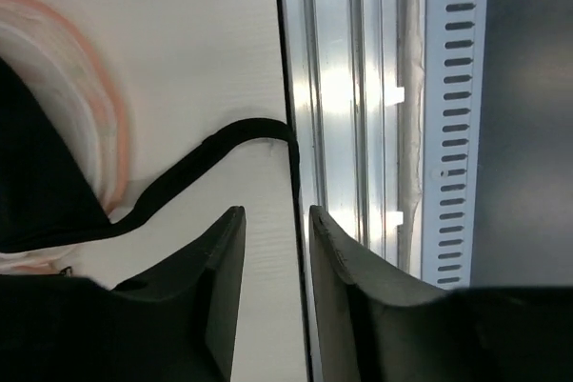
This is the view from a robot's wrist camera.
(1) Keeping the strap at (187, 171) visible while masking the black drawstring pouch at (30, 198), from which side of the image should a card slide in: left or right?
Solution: left
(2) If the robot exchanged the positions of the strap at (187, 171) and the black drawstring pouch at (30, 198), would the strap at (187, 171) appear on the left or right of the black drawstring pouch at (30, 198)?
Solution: left
